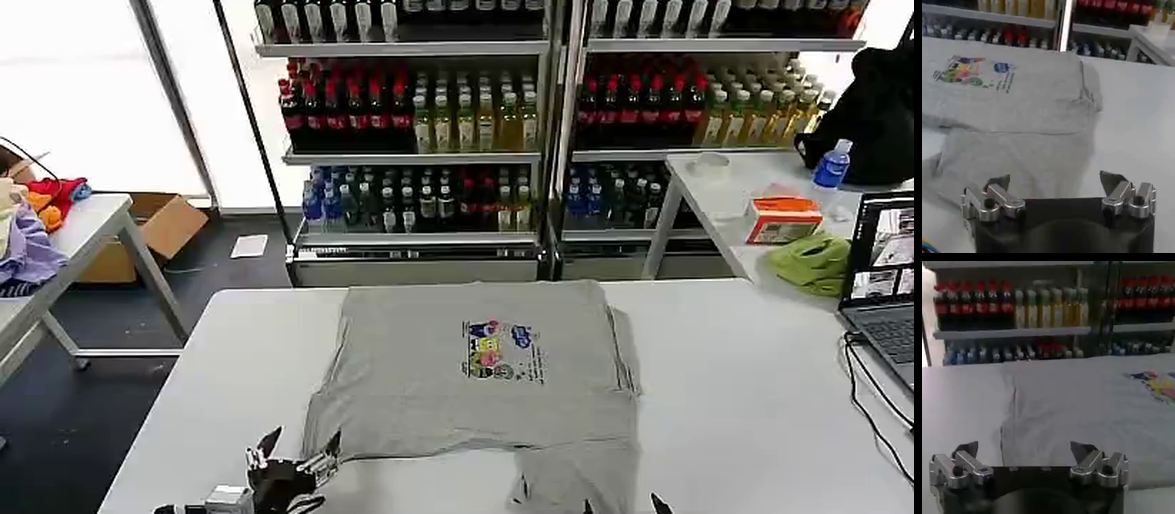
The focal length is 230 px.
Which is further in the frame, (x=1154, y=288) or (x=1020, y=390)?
(x=1154, y=288)

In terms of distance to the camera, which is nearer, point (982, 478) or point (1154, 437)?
point (982, 478)

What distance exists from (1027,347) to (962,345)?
432 millimetres

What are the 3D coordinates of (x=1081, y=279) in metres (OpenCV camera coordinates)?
(0.218, -0.732, 1.593)

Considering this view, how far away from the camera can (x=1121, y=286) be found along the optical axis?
1356 mm

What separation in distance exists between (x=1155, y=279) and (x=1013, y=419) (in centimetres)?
148.5

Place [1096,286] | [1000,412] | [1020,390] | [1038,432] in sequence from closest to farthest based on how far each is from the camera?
1. [1038,432]
2. [1000,412]
3. [1020,390]
4. [1096,286]

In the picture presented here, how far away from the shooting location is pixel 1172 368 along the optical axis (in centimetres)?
56.8

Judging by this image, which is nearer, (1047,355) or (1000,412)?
(1000,412)

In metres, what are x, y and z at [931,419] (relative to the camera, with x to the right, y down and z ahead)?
(-0.180, 0.049, 0.325)

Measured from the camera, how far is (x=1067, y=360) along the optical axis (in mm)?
591

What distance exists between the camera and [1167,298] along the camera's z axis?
140.9 cm

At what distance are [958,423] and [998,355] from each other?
1053 mm

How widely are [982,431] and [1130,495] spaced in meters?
0.191

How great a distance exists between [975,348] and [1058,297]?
571 millimetres

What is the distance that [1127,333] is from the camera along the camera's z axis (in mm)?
1634

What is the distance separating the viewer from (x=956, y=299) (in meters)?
1.152

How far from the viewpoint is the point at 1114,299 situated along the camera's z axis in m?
1.187

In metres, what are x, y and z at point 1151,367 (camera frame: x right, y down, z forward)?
(0.234, -0.047, 0.569)

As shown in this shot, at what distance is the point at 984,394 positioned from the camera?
40.9 centimetres

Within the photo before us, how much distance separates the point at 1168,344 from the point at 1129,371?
1222mm

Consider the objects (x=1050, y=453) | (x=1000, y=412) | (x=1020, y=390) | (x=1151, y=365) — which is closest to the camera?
(x=1050, y=453)

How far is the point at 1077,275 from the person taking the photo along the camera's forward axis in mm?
1587
